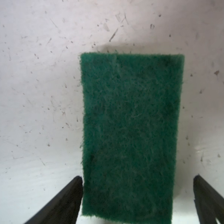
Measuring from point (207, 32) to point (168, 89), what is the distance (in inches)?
2.16

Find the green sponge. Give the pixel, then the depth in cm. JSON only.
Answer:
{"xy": [130, 131], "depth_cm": 8.7}

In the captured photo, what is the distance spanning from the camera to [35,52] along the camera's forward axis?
4.98 inches

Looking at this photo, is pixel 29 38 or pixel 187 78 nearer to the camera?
pixel 187 78

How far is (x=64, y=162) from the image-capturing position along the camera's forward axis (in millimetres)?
130

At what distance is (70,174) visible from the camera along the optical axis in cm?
13.0

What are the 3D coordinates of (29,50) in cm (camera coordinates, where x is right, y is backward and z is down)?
(-7.0, -12.8, -5.1)

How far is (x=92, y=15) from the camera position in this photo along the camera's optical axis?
0.352 ft

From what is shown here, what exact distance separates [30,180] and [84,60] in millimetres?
124

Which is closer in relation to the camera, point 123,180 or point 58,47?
point 123,180

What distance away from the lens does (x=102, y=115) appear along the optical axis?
0.092 meters

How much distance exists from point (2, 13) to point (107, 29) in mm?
97

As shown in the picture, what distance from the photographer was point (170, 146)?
0.078 m

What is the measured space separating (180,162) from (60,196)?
0.285 feet

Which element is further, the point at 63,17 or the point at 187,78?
the point at 63,17

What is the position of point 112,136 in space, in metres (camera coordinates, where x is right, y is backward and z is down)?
(0.001, -0.091, 0.016)

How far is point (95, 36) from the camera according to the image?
0.108 meters

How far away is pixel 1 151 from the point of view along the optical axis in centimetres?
15.0
